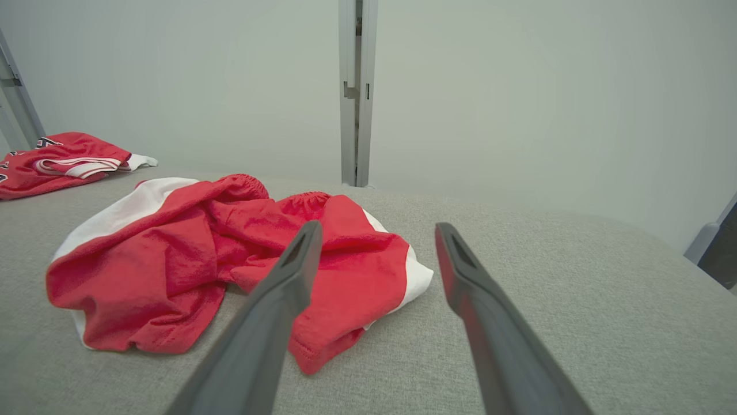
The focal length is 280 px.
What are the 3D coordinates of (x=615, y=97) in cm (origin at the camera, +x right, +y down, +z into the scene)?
(54.8, -24.2, 60.9)

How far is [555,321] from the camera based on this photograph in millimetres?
246

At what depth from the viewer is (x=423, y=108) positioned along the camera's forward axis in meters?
0.679

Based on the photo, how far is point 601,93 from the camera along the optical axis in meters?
0.611

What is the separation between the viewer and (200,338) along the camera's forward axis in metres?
0.218

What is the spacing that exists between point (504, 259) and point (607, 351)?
118 mm

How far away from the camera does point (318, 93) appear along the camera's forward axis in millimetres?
698

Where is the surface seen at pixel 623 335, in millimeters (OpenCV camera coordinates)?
(221, 112, 237)

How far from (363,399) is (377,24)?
0.676 metres

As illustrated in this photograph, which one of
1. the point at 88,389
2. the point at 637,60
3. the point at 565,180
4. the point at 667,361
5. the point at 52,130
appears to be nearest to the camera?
the point at 88,389

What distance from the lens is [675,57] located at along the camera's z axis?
0.558 meters

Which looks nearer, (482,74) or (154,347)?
(154,347)

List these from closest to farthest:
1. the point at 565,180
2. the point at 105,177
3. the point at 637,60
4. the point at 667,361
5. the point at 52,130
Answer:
the point at 667,361
the point at 105,177
the point at 637,60
the point at 565,180
the point at 52,130

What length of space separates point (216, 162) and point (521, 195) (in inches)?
33.68

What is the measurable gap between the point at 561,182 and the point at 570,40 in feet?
1.066

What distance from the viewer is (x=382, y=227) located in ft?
1.087

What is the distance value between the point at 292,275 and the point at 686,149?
0.965 metres

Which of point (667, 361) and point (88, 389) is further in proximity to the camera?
point (667, 361)

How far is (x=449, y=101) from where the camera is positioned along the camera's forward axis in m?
0.664

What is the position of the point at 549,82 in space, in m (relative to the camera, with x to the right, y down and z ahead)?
(0.399, -0.273, 0.615)

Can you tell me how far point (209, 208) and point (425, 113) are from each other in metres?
0.560

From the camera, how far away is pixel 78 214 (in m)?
0.358
